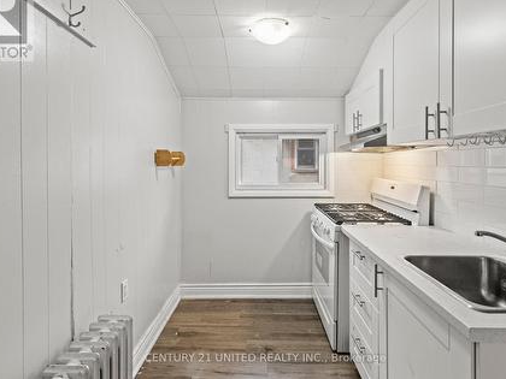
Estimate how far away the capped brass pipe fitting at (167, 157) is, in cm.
313.3
